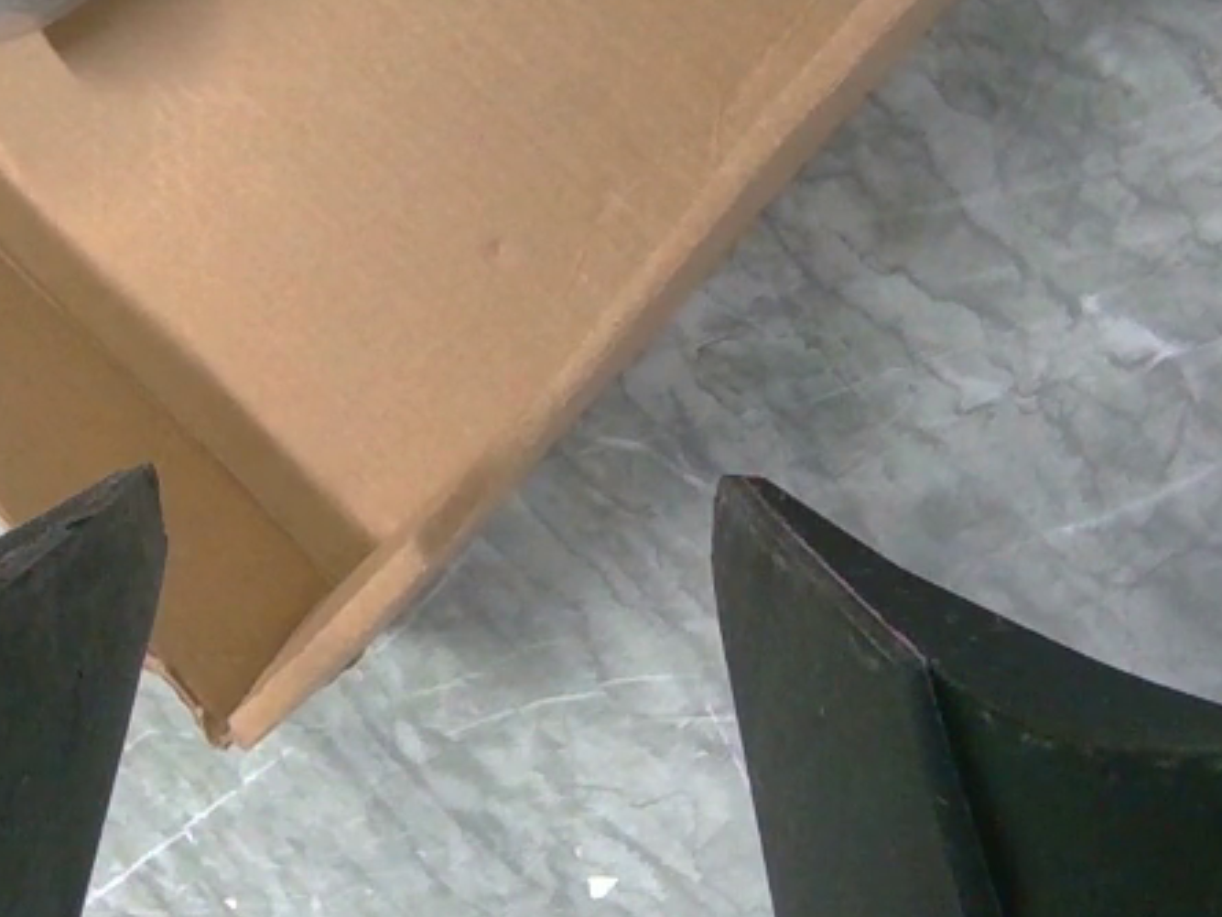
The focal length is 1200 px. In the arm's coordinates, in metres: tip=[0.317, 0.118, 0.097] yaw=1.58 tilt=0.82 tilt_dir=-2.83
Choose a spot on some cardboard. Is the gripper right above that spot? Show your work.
Cardboard: at (262, 237)
Going straight down, the gripper lands at: (502, 465)
Gap right in the image ≈ -0.070 m
Gap up in the image ≈ 0.033 m
Image right, in the arm's axes = (cos(yaw), sin(yaw)) = (cos(1.58), sin(1.58)) = (-0.009, 1.000)
Image up, in the arm's axes = (-sin(yaw), cos(yaw)) = (-1.000, -0.009)
Move = gap right * image right + gap up * image up = -0.070 * (-0.009, 1.000) + 0.033 * (-1.000, -0.009) = (-0.032, -0.070) m
Goal = tip + move = (0.317, 0.118) + (-0.032, -0.070) = (0.285, 0.048) m
Length of the move = sqrt((-0.032)^2 + (-0.070)^2) = 0.077 m
Lined up (within 0.02 m)? 0.077 >= 0.02, so no
